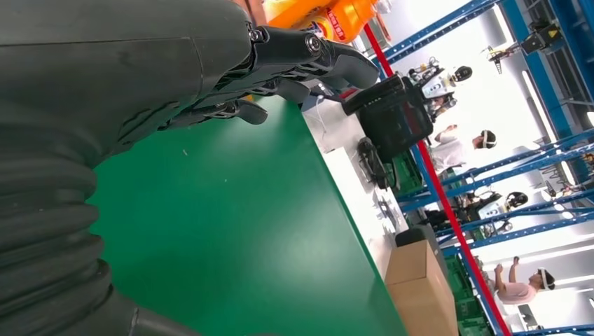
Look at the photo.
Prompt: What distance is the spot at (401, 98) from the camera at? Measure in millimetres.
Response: Around 2110 mm.

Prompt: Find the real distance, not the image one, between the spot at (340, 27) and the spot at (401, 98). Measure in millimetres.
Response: It's about 1728 mm.

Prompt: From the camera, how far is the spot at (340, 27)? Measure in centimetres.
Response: Maybe 52.8 cm.

